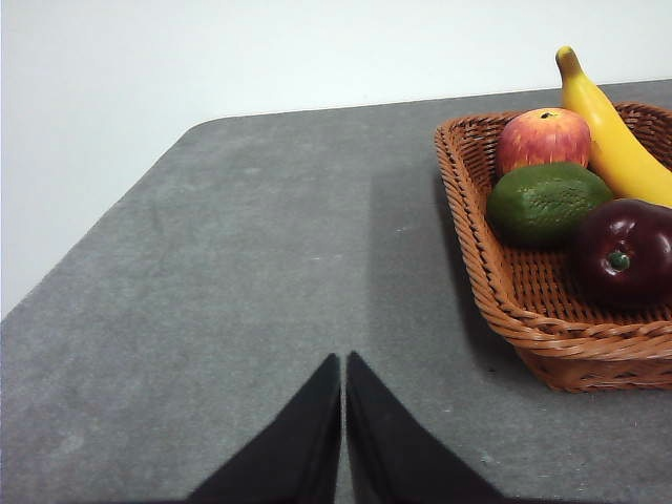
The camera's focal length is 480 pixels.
(1) Estimate how far from the lens the green fruit located at x=546, y=203 is. Report lengths in cm. A rough figure will do. Write numbers in words.
Solution: Thirty-one centimetres.
(2) I need to know if the plum located at x=625, y=251 is closer than 11 centimetres to the camera.
Solution: No.
(3) Measure how far the plum located at x=625, y=251 and the wicker basket located at x=494, y=305 are from each other. Report lengths in cm. A rough figure will do. Write numbers in words.
Solution: Nine centimetres.
(4) Farther one, the wicker basket located at x=494, y=305 or point x=2, y=246?
Solution: Point x=2, y=246.
(5) Which has more distance from the camera: point x=33, y=244 or point x=385, y=154?
Solution: Point x=33, y=244.
(6) How long would a straight line from point x=72, y=161 to point x=512, y=232 be (cm)? A rough figure will do. Write numbers in words.
Solution: Seventy centimetres.
